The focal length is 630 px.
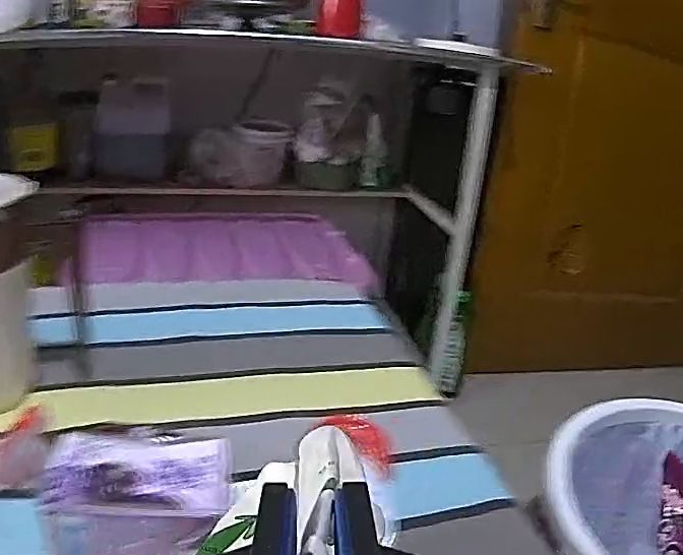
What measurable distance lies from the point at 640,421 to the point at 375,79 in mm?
1142

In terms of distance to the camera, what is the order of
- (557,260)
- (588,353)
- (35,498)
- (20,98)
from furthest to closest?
(588,353)
(557,260)
(20,98)
(35,498)

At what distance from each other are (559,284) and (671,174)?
1.303 ft

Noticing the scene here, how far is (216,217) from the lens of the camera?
1.295 metres

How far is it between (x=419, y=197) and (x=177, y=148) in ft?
1.752

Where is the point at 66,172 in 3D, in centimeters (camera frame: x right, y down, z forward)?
(-58.2, -23.4, 123.1)

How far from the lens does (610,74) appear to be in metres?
1.208

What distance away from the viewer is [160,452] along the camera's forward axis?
9.56 inches

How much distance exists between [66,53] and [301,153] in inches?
22.14

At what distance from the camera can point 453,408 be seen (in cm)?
131.6

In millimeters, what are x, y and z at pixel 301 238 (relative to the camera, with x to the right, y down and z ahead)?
(-78, -77, 1220)

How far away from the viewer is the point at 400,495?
0.330 meters

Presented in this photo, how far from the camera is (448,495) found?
0.332 metres

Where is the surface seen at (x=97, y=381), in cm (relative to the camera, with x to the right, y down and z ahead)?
(-16.4, 6.8, 39.3)

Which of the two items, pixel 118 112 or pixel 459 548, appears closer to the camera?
pixel 459 548

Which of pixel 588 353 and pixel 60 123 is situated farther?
pixel 588 353

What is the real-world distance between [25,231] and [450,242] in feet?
3.372

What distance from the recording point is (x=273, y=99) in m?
1.404

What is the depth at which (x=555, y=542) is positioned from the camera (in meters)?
0.322

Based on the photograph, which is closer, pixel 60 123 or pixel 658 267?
pixel 60 123

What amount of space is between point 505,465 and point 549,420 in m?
0.224

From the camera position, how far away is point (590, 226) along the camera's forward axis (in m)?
1.354

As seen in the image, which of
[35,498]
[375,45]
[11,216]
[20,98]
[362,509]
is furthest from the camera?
[20,98]
